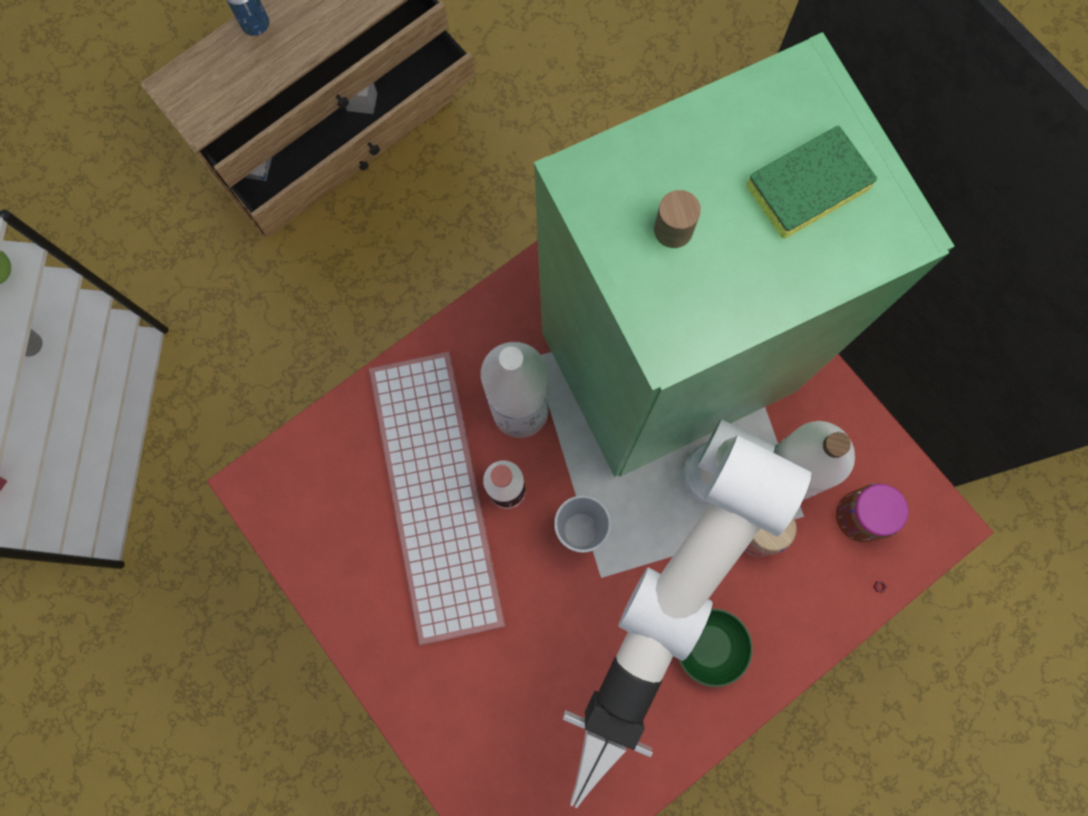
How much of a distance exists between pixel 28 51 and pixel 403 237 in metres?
1.231

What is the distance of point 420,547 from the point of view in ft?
4.636

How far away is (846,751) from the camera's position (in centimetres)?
224.4

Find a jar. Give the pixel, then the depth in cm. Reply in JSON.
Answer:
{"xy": [871, 512], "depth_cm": 132.9}

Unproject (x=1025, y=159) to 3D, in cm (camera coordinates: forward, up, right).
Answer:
(124.8, 33.2, 64.3)

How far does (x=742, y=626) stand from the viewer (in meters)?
1.364

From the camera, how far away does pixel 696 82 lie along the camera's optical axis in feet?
8.613

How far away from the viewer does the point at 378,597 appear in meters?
1.412

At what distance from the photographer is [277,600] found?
233.6 cm

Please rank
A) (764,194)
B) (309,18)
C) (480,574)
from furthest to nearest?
(309,18), (480,574), (764,194)

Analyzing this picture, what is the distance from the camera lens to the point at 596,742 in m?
1.054

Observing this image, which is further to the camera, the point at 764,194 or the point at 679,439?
the point at 679,439

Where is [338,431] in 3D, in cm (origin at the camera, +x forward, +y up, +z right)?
(146.7, -3.6, -32.2)

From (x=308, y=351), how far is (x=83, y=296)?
1.797 feet

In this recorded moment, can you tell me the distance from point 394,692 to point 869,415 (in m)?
0.840

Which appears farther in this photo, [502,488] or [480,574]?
[480,574]

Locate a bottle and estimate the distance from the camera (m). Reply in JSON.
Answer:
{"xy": [504, 484], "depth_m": 1.282}

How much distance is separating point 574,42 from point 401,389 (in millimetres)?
1592

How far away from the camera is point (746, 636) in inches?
53.63
